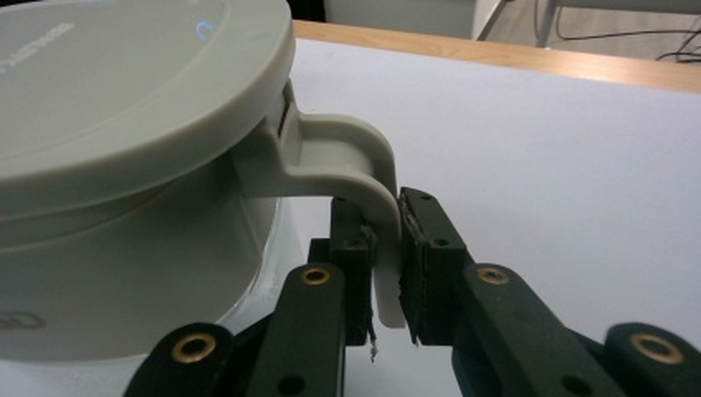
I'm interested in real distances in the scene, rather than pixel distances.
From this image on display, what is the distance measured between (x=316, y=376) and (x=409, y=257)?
0.043 meters

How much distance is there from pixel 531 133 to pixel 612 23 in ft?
6.939

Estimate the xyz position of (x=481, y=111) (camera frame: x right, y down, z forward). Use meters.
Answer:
(0.109, -0.071, 0.296)

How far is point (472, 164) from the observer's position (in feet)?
0.829

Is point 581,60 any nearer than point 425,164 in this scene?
No

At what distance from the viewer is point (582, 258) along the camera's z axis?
0.630 ft

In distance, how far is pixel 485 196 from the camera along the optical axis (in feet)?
0.757

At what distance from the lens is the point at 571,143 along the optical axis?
258 millimetres

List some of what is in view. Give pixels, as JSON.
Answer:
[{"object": "broad flat lid", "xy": [124, 91]}]

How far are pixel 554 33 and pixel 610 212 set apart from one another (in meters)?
1.973

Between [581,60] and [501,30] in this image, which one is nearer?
[581,60]

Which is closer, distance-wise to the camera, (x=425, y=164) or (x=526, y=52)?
(x=425, y=164)

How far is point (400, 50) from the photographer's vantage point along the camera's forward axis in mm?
436

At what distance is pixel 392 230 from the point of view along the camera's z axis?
0.294 feet

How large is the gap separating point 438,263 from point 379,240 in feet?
0.061

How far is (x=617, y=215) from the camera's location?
0.686 ft

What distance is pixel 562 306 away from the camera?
17.5 centimetres

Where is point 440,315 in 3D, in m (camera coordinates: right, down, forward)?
(0.020, 0.026, 0.078)
